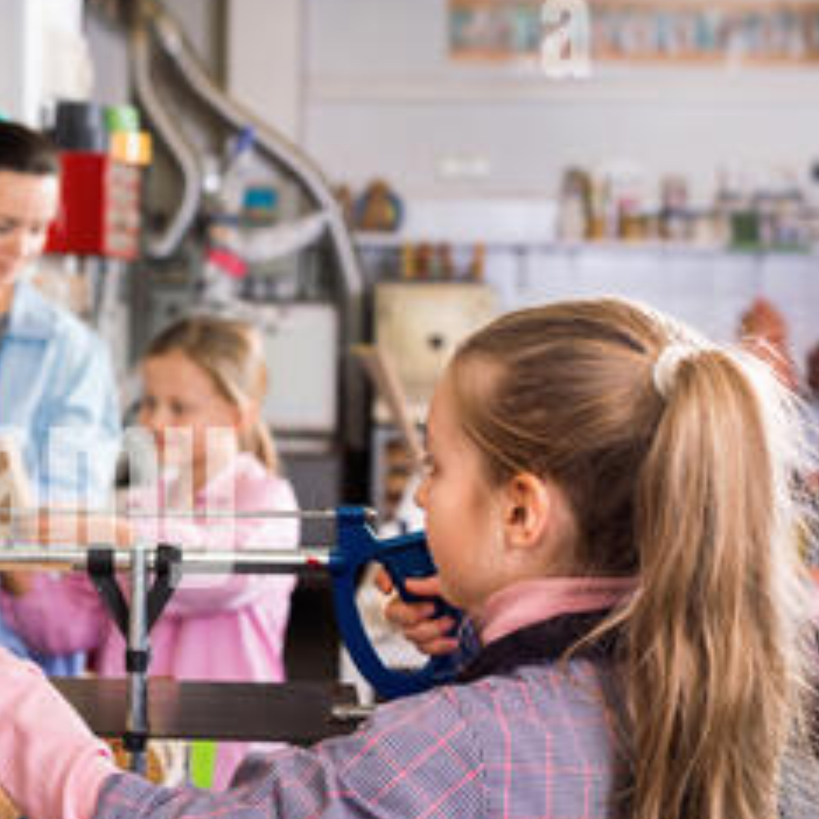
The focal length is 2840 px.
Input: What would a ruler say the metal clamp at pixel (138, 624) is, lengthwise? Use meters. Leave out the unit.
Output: 0.163
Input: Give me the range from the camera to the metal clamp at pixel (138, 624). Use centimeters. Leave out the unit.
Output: 210.0
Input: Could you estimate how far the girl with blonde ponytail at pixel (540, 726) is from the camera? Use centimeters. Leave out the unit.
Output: 169.0
